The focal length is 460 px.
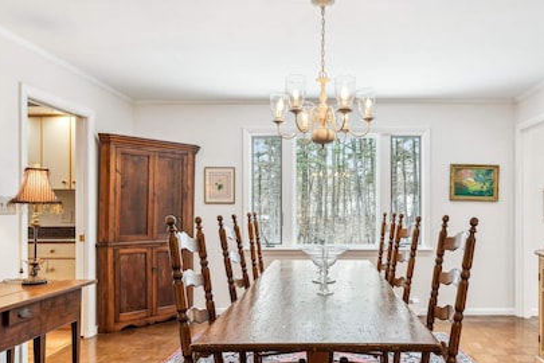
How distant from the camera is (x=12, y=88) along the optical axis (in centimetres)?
356

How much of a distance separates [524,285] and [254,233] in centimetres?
307

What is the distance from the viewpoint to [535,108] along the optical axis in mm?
4382

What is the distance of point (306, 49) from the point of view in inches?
140

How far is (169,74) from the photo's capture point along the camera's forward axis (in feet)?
14.4

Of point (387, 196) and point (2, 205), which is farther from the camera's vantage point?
point (387, 196)

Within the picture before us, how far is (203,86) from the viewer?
4.80 m

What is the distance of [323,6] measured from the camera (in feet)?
8.96

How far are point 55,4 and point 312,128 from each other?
1.69 meters

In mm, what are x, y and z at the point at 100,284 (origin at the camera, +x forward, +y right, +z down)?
(4620, -1618, 990)

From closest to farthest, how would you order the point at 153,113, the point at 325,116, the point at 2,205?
the point at 325,116 < the point at 2,205 < the point at 153,113

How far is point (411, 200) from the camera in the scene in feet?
16.7

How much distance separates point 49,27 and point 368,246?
3538mm

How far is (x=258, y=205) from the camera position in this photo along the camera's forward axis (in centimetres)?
535

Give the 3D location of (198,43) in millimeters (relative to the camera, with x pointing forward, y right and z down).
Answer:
(3558, -529, -1016)

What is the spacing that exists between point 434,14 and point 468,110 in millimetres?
2474

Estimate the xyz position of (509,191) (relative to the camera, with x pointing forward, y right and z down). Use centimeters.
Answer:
(482, 265, 11)

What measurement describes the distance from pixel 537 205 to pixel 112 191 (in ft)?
14.6

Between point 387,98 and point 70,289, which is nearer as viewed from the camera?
point 70,289

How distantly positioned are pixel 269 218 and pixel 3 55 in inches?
113

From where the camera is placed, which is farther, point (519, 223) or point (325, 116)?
point (519, 223)

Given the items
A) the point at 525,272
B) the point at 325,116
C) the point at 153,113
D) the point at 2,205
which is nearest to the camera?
the point at 325,116

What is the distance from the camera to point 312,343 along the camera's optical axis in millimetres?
1498
